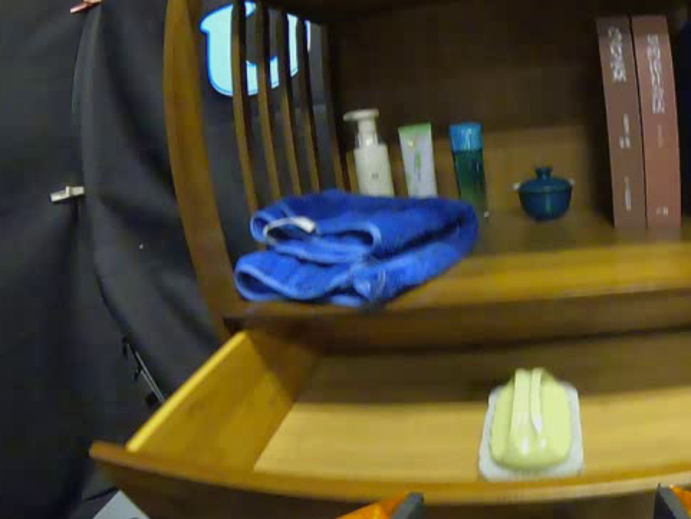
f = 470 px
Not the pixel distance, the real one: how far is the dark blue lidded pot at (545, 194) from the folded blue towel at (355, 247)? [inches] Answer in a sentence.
The segment joining the dark blue lidded pot at (545, 194) and the folded blue towel at (355, 247) has a length of 9.6 inches.
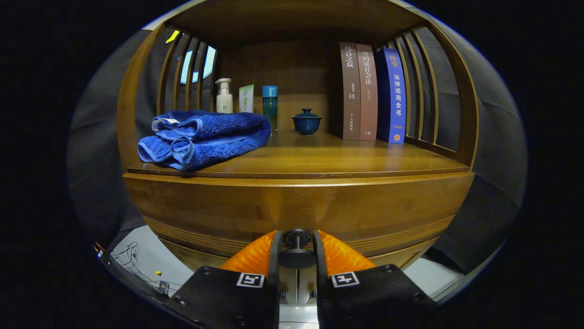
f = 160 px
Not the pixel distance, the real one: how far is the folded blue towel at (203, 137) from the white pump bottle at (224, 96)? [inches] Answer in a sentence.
The segment joining the folded blue towel at (203, 137) and the white pump bottle at (224, 96) has a length of 10.1 inches.
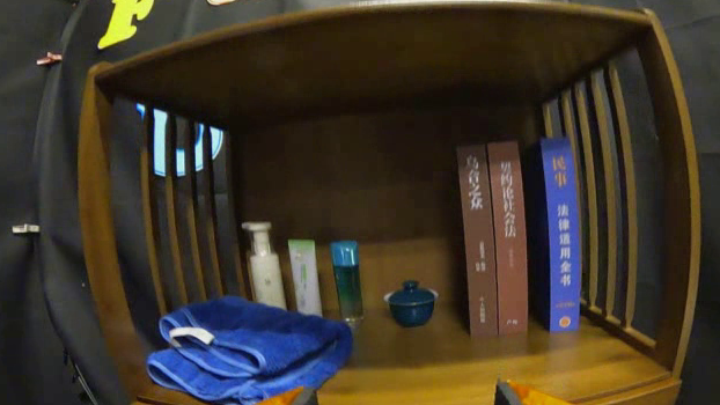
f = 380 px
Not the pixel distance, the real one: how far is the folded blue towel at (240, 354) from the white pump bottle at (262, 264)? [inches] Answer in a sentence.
The segment joining the folded blue towel at (240, 354) and the white pump bottle at (262, 264) has a length of 8.8 inches.
